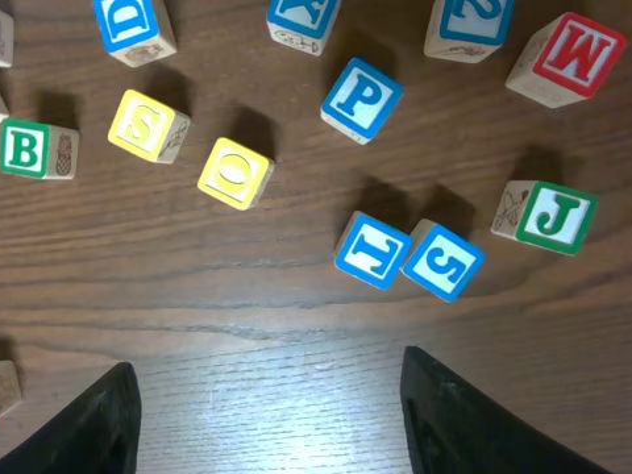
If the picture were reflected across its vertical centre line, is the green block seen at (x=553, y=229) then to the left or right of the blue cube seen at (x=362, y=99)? Left
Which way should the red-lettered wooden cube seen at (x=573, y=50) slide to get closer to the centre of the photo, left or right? Left
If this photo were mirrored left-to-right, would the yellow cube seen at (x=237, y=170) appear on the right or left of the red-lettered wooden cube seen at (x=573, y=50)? Right
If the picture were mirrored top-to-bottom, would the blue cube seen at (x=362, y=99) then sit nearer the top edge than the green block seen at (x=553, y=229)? No
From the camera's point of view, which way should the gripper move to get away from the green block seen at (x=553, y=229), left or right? Left
